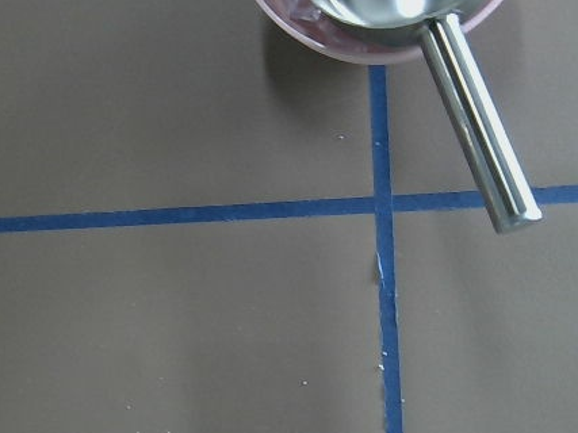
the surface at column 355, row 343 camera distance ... 0.368 meters
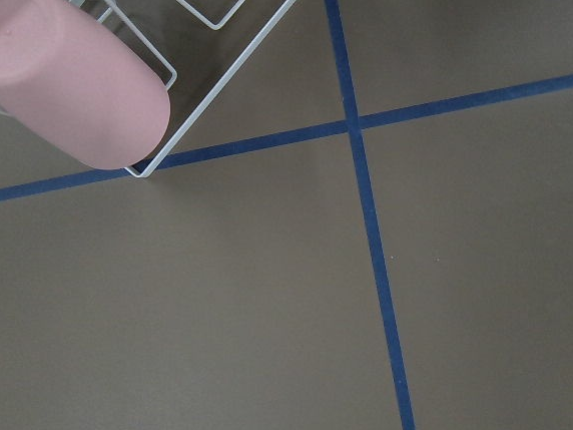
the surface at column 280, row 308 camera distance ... 0.369 meters
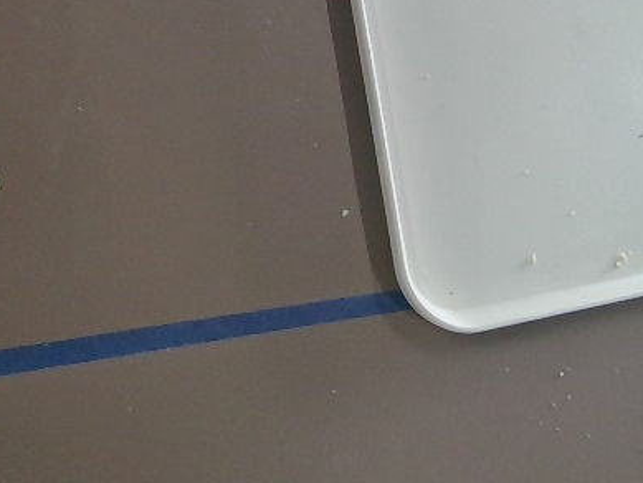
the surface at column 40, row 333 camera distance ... 0.290 meters
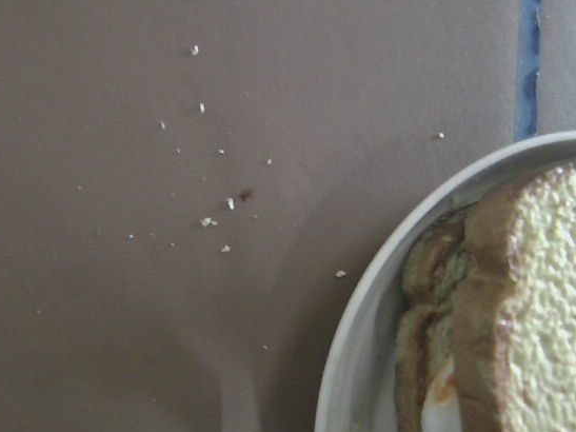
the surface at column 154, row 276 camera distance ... 0.159 meters
